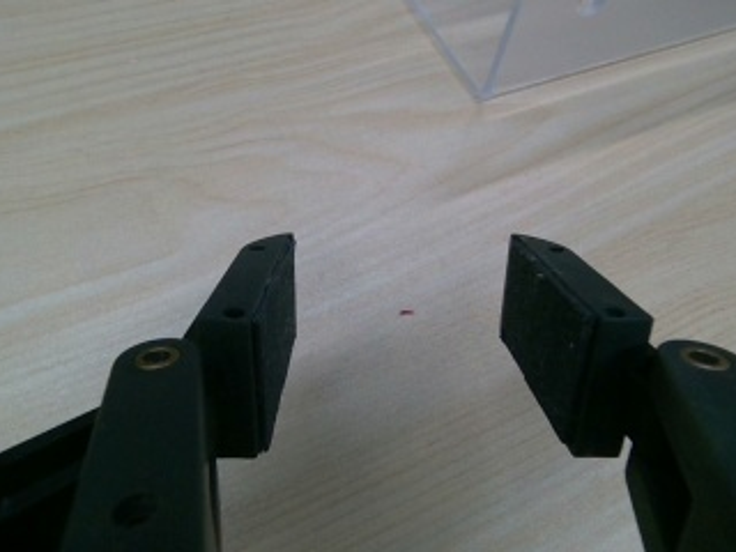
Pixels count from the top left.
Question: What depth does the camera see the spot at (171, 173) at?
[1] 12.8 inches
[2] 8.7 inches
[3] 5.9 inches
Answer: [3]

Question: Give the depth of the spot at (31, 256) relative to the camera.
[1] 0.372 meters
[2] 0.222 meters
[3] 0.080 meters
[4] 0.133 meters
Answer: [4]

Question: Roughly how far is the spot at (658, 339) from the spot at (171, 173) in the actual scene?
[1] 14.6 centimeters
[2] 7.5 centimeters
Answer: [1]

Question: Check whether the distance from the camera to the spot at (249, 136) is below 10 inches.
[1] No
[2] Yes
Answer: [2]

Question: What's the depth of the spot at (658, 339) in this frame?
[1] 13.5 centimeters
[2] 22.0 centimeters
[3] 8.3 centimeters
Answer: [1]

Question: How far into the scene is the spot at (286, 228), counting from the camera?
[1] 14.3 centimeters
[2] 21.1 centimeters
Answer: [1]

